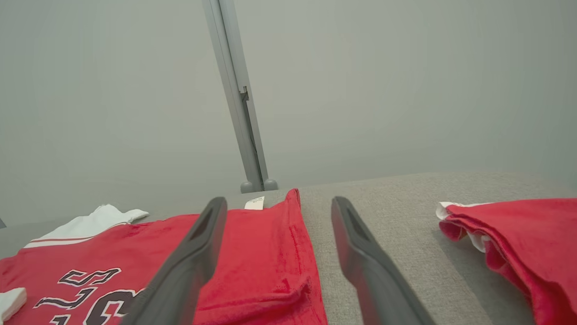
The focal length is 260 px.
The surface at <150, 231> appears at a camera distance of 33 cm.
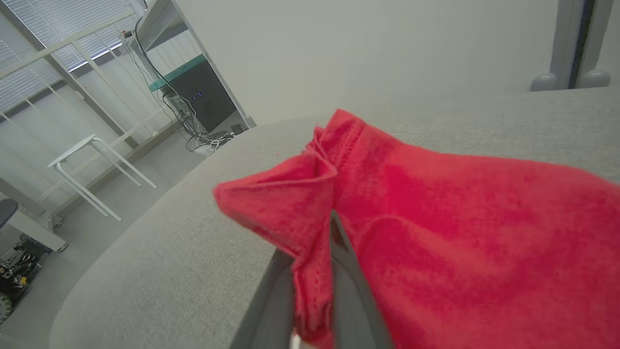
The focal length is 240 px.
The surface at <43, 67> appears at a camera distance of 230 cm.
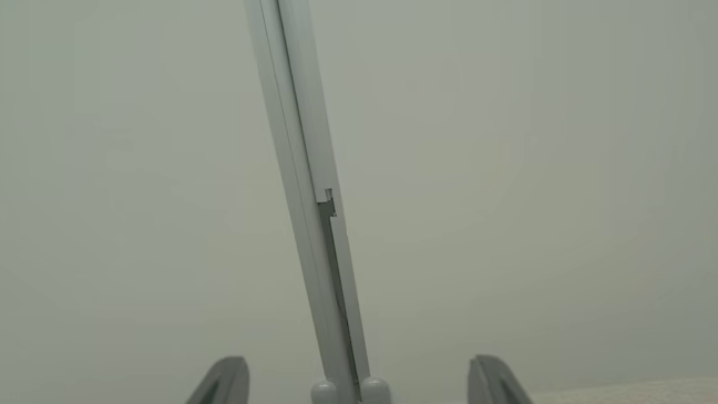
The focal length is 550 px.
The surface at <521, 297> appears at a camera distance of 68 cm.
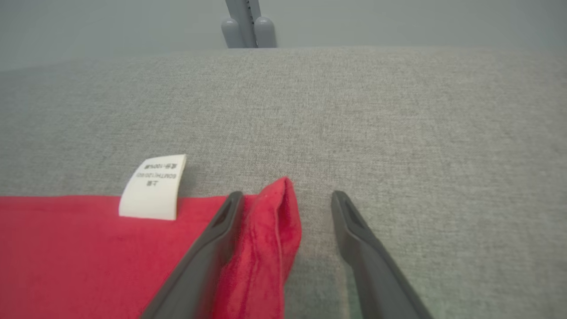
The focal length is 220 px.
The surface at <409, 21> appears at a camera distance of 38 cm.
